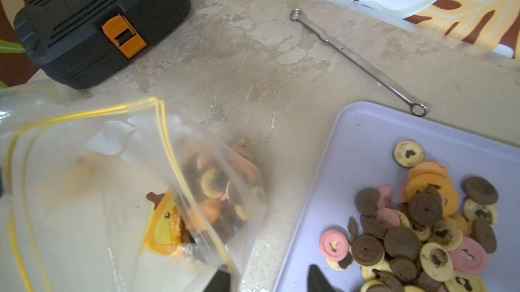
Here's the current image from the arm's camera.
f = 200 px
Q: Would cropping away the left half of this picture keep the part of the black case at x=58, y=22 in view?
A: no
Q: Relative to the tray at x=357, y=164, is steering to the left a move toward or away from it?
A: away from
